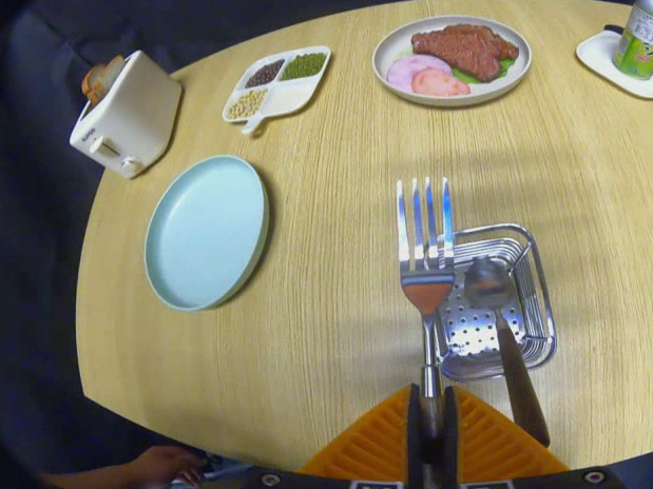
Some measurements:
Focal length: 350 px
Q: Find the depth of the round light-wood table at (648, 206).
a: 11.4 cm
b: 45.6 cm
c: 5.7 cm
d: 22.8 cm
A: d: 22.8 cm
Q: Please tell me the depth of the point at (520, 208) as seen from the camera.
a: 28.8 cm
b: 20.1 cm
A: a: 28.8 cm
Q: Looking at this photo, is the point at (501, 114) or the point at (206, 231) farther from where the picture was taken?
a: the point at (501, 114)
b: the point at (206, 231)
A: b: the point at (206, 231)
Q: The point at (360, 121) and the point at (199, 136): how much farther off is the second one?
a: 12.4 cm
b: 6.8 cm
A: a: 12.4 cm
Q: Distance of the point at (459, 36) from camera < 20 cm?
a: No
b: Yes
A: a: No
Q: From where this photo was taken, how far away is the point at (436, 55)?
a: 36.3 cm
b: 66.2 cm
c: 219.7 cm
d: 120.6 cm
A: a: 36.3 cm
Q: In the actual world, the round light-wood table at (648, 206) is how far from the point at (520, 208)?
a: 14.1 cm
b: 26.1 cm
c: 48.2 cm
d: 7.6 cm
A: a: 14.1 cm
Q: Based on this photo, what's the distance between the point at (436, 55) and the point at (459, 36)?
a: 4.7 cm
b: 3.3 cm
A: a: 4.7 cm
